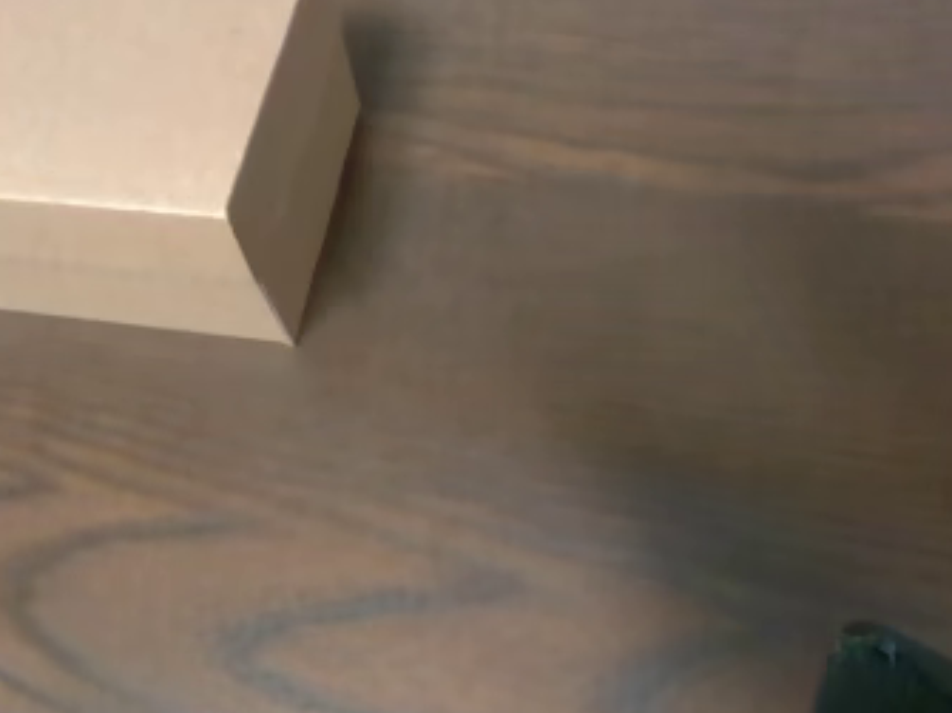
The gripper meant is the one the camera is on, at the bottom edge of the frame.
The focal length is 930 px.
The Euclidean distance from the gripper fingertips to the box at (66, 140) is 28.2 centimeters.
